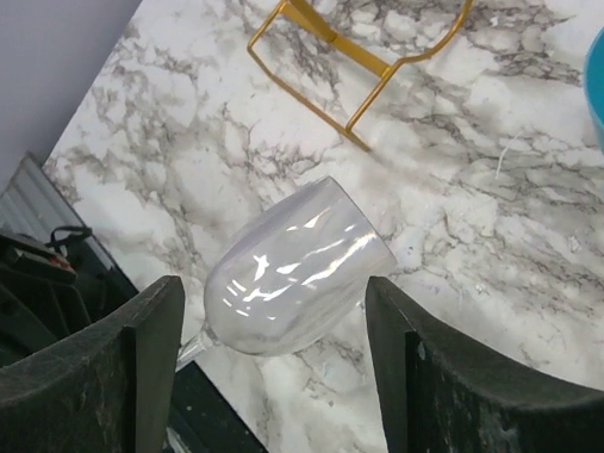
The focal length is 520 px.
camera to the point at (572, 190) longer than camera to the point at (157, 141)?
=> no
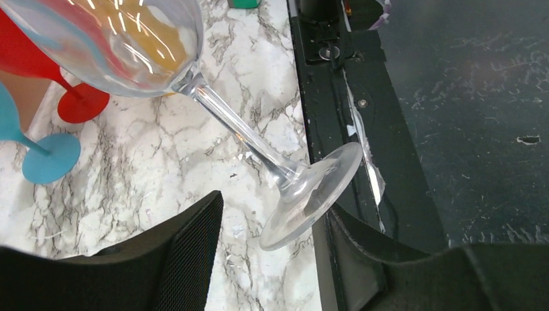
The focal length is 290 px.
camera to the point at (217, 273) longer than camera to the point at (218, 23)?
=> no
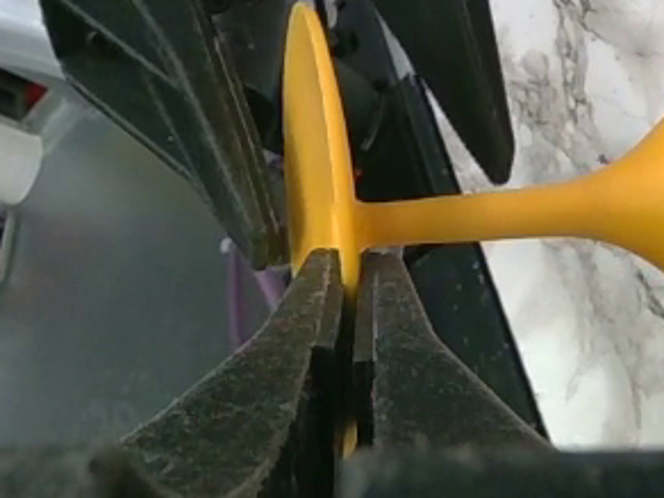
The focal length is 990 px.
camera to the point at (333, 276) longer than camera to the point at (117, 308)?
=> no
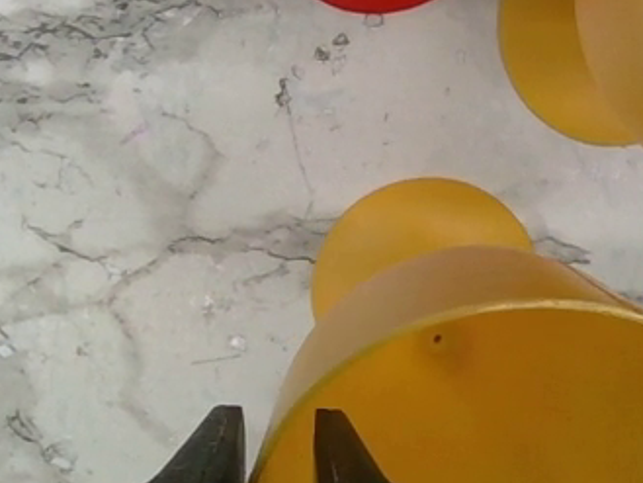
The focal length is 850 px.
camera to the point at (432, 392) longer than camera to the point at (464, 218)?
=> no
